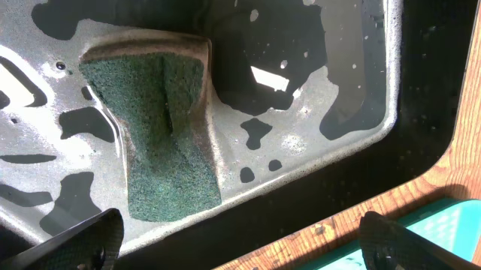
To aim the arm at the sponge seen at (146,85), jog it 37 mm left and 48 mm up.
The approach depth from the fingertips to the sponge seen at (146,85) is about 25 mm.
